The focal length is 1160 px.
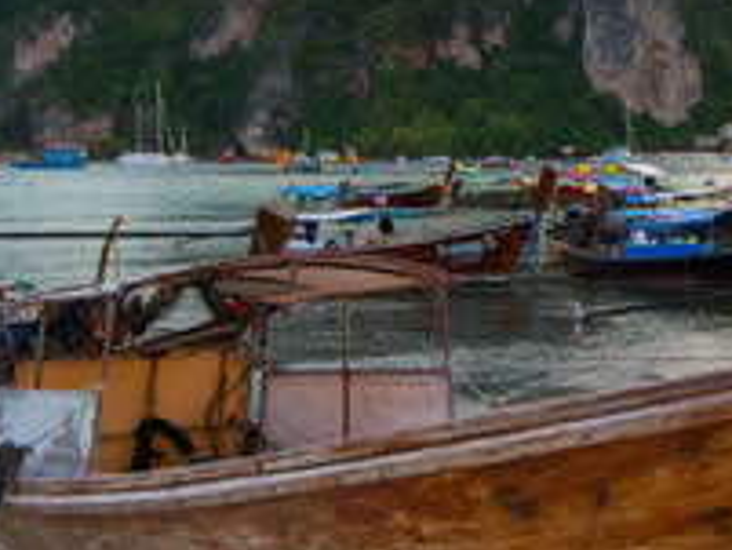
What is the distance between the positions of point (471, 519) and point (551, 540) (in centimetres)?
24

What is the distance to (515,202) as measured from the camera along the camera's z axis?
6288 cm

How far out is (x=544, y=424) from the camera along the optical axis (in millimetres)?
2875

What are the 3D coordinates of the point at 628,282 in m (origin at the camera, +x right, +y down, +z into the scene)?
(5.47, 0.16, 24.18)

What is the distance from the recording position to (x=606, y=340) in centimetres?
1838

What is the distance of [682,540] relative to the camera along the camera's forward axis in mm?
2668

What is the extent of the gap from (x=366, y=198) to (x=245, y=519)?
120 ft

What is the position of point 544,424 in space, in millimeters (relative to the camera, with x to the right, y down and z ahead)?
(440, 370, 2875)

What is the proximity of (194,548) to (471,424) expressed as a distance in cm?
148

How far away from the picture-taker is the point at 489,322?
21.4 meters

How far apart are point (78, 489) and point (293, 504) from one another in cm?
165

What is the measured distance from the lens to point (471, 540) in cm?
309

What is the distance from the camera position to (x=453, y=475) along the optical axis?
3.03 meters

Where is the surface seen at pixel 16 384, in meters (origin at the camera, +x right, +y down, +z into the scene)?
(-1.88, 0.65, 7.78)

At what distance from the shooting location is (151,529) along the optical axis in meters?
4.43

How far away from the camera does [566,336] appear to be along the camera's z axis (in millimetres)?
18984
